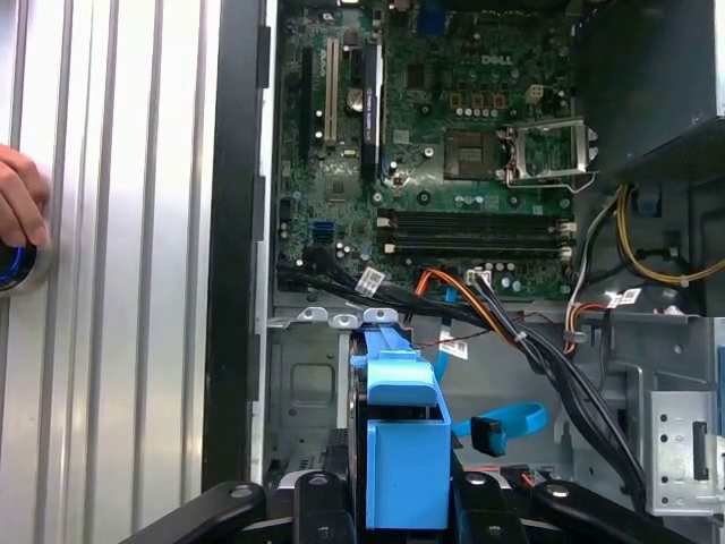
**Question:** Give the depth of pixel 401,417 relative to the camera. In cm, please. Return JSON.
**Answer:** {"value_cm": 11.5}

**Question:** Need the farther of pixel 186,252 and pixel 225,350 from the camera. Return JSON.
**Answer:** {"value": "pixel 186,252"}

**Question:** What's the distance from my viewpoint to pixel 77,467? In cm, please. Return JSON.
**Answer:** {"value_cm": 37.3}

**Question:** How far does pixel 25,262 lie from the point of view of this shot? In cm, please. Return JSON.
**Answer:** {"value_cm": 35.9}

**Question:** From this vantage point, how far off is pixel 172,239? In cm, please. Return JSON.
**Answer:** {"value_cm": 38.6}

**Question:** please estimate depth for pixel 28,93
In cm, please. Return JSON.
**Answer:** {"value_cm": 39.2}

